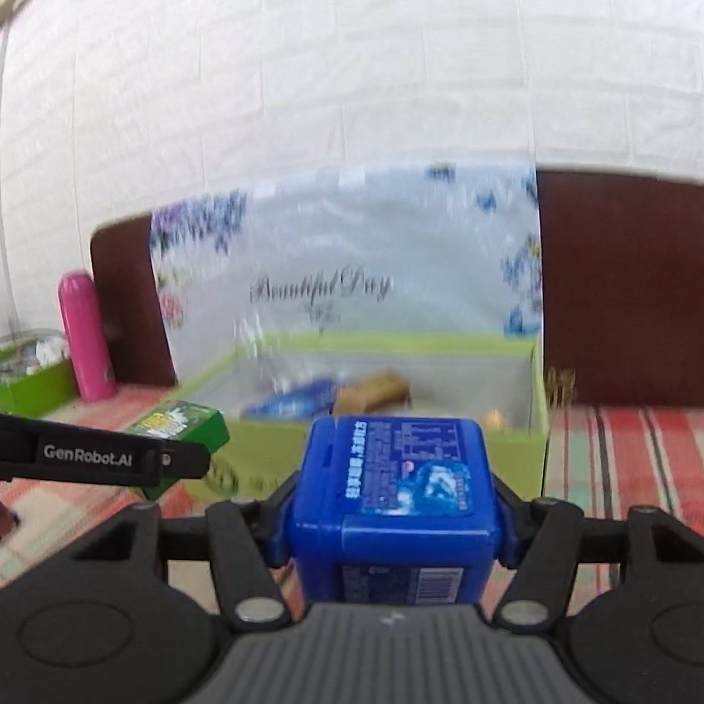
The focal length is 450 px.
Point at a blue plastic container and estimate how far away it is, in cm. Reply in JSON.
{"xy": [395, 518], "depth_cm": 9.7}
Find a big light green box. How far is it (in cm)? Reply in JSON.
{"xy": [479, 373], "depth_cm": 39.9}
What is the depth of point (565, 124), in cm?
38.0
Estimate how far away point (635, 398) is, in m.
0.429
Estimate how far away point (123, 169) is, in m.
0.538
